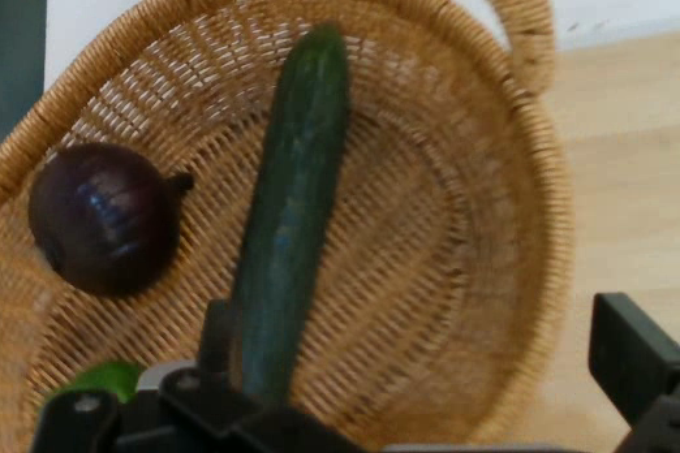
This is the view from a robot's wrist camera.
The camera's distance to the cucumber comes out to 363 millimeters.
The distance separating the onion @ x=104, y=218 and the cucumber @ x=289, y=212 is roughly 87 millimeters.
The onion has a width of 75 millimeters.
